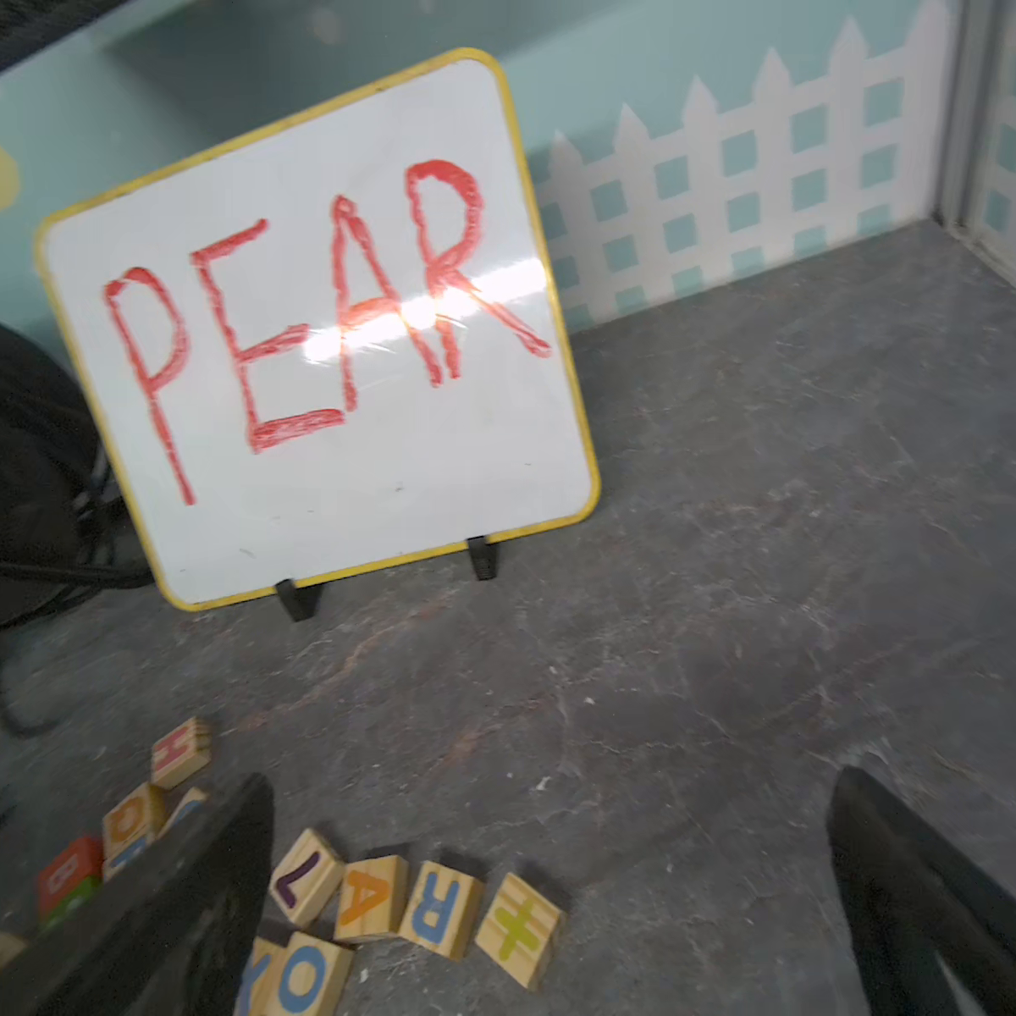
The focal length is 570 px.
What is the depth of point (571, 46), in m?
0.461
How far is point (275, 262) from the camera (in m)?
0.381
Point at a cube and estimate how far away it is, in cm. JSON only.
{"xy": [375, 880], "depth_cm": 28.5}
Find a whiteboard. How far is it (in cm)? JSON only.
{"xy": [319, 438], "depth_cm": 40.2}
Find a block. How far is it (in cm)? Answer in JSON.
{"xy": [438, 922], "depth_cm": 26.3}
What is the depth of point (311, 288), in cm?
38.1
